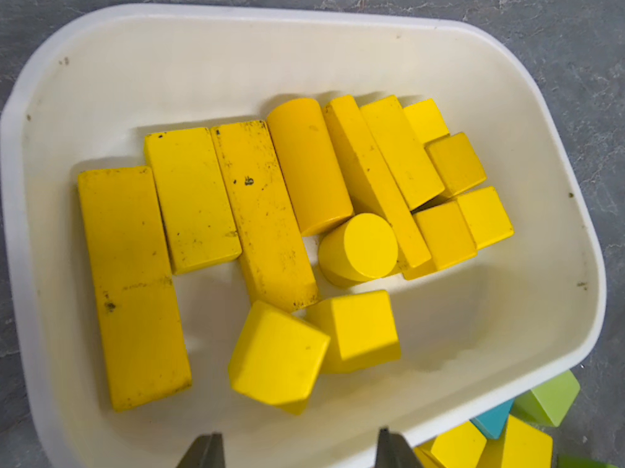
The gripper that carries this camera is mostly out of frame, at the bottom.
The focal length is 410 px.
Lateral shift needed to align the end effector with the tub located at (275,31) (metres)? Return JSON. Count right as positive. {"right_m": -0.008}
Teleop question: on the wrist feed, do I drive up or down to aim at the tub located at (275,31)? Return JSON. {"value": "up"}
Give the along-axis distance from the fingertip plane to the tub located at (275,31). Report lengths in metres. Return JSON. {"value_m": 0.125}
